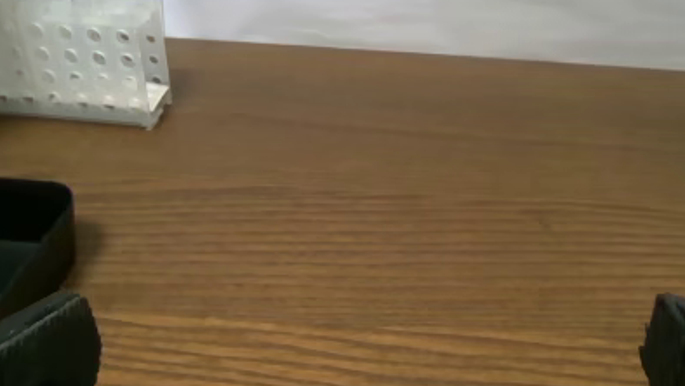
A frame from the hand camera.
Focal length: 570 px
<question>After flipping this image so top swaps with bottom, is the rack at 44,51 on the right or left?</question>
<answer>left</answer>
<question>If the robot grabbed at the view's centre and missed the rack at 44,51, which way should the next attempt move, right or left?</question>
<answer>left</answer>
